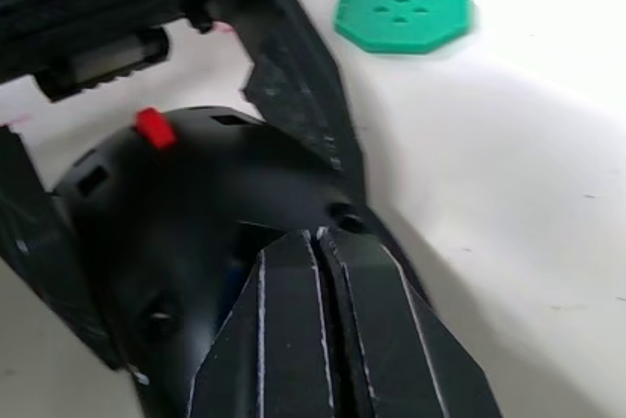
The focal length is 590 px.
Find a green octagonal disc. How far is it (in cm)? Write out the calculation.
Location: (395, 12)
Edge pixels: (337, 14), (471, 14)
Span in the image = 471 - 337 = 134 px
Actual span ~ 4.5 cm
Depth = focal length * actual span / span in the image = 590 * 4.5 / 134 = 19.8 cm
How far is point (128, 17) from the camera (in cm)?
14.7
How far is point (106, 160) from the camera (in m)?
0.135
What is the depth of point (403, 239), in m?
0.140
